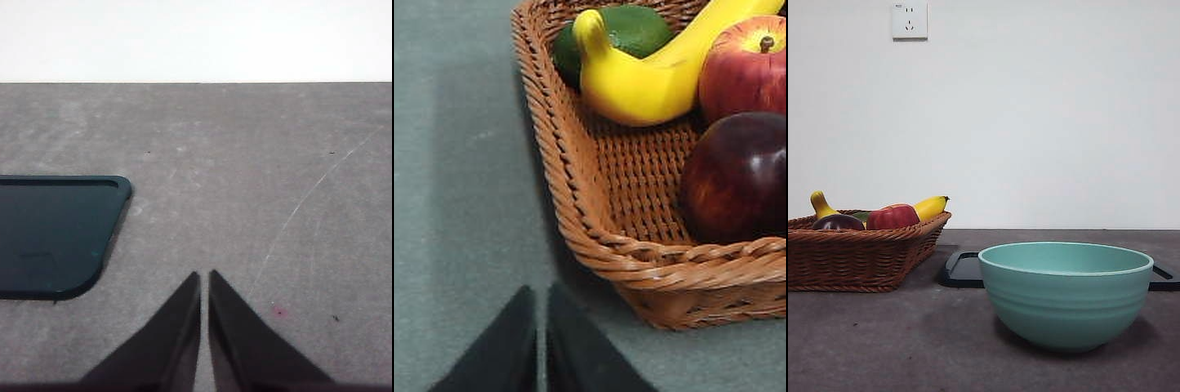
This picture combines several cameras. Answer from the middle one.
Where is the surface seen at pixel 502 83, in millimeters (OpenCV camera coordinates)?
(-66, -84, 462)

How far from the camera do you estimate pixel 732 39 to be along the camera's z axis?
0.351 metres

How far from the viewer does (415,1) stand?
605 mm

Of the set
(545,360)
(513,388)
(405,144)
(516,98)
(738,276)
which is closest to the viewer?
(513,388)

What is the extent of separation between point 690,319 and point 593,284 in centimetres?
4.9

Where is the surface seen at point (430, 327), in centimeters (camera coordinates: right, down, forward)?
(-7.0, 5.8, 27.4)

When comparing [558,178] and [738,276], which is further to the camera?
[558,178]

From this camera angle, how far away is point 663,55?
37.3cm

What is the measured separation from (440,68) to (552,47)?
0.109 meters

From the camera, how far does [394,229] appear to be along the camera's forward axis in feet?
1.070

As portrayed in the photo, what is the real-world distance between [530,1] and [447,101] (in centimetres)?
9.2

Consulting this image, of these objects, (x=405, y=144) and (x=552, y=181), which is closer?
(x=552, y=181)

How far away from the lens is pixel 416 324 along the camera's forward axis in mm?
275

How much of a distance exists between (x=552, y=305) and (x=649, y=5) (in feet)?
1.223

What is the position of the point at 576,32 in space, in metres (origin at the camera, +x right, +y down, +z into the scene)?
(-0.007, -0.084, 0.319)

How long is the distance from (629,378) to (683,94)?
0.298m

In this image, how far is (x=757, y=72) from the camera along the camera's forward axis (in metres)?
0.329

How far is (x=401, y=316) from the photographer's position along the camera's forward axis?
0.278 m

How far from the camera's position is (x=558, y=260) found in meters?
0.309

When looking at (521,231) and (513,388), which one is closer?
(513,388)

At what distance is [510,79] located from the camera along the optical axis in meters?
0.466

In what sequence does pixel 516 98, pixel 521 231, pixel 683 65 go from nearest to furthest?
pixel 521 231 → pixel 683 65 → pixel 516 98

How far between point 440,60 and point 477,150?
0.143 meters
